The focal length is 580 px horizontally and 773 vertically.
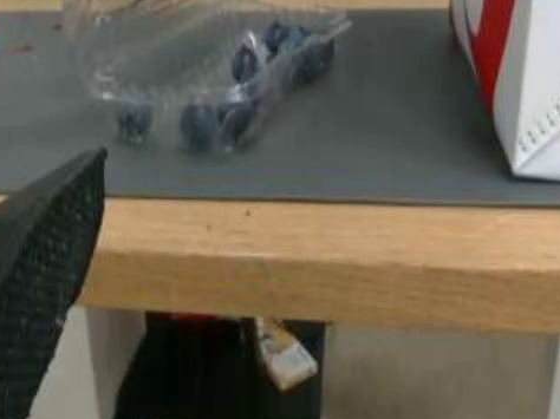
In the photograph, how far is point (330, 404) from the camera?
1323mm

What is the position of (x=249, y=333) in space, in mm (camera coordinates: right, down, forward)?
(-70, 215, 1360)

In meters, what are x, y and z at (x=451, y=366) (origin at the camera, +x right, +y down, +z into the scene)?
(0.414, 0.283, 1.403)

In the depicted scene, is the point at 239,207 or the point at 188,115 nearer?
the point at 239,207

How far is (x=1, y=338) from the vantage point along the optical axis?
0.083m

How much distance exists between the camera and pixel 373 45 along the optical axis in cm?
48.8

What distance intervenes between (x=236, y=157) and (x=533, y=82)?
145 mm

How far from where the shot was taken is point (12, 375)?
0.087 m

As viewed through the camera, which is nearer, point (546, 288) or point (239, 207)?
point (546, 288)

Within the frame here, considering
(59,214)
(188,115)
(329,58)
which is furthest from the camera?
(329,58)

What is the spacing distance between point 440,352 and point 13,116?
4.150 feet

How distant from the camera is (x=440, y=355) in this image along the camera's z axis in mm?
1433

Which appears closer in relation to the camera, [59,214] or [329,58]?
[59,214]

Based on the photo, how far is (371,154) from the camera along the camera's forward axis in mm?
296

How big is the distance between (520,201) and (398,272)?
0.070m

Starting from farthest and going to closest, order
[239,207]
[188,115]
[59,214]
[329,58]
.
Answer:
[329,58]
[188,115]
[239,207]
[59,214]

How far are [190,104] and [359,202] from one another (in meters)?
0.101

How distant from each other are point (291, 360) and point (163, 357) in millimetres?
299

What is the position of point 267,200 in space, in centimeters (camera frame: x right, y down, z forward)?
(-0.6, -0.3, 26.2)

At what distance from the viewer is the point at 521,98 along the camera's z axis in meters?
0.249

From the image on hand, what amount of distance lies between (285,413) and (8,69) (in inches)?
34.87

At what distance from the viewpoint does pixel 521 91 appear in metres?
0.249

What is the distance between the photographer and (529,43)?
0.241 meters
